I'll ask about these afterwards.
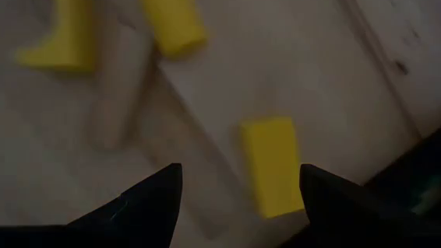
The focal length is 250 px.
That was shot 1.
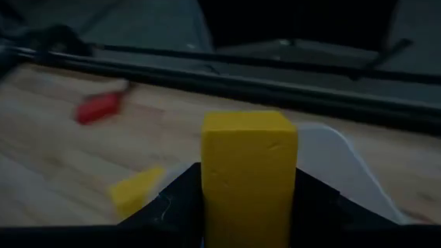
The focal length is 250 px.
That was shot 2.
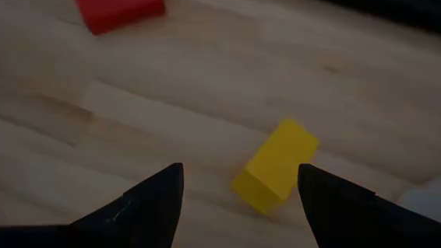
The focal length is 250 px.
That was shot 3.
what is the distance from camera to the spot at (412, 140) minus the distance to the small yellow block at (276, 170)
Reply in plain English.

3.3 centimeters behind.

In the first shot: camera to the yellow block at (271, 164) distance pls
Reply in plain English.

The yellow block at (271, 164) sits about 15.2 centimeters away.

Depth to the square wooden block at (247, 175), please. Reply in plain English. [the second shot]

Depth: 7.8 centimeters.

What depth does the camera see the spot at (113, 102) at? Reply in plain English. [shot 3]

About 18.0 centimeters from the camera.

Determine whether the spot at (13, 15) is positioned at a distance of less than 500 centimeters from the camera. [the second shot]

Yes

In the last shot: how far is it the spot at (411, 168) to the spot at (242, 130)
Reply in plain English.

My estimate is 12.2 centimeters.

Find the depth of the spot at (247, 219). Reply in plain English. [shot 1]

Looks like 18.8 centimeters.

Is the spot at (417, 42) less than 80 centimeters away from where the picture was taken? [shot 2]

No

